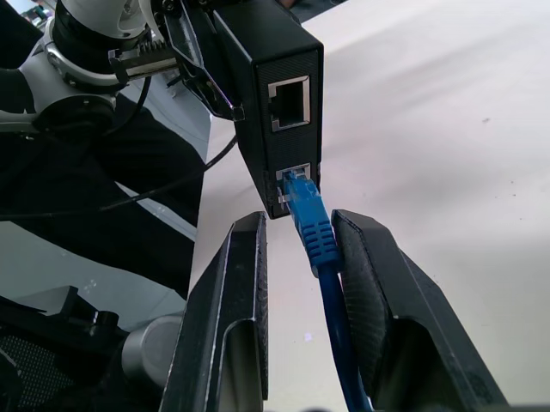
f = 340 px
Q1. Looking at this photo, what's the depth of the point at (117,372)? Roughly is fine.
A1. 36 centimeters

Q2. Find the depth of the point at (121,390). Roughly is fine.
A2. 35 centimeters

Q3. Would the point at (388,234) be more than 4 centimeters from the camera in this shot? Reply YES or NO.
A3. YES

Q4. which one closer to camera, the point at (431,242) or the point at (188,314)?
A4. the point at (188,314)

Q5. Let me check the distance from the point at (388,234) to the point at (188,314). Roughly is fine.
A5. 5 centimeters

